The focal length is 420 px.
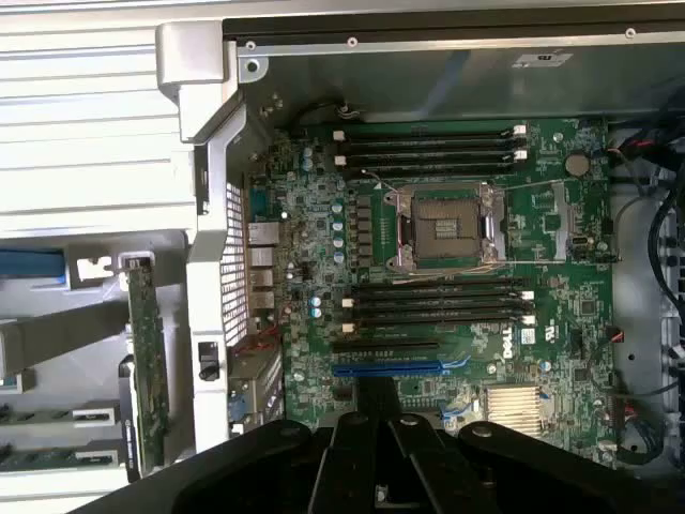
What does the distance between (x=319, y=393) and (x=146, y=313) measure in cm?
15.6

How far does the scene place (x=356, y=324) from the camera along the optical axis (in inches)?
13.88

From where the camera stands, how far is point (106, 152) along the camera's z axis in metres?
0.38

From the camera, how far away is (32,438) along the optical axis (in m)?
0.37

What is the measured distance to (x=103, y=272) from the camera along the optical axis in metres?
0.26

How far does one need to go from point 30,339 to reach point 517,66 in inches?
13.51

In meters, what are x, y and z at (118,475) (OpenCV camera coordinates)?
(-0.206, 0.197, 0.383)

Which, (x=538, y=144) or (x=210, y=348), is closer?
(x=210, y=348)

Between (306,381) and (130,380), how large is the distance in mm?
138

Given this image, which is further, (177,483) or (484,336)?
(484,336)

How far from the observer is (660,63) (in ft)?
0.82

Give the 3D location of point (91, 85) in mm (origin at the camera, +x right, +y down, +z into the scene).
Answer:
(-228, -161, 380)

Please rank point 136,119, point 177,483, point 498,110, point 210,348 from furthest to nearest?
point 136,119, point 498,110, point 210,348, point 177,483

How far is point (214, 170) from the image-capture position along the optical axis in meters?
0.22

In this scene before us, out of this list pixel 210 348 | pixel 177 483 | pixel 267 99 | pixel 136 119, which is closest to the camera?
pixel 177 483

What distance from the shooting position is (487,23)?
0.21 metres

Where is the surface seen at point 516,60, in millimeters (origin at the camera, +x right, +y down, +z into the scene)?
(101, -117, 242)

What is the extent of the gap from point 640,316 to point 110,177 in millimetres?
482

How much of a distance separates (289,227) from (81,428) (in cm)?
26.0

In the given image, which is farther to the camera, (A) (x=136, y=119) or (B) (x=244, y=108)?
(A) (x=136, y=119)

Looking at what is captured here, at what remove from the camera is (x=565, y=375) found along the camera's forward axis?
35.8 cm

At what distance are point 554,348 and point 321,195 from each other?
0.24 metres

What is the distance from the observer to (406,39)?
8.18 inches
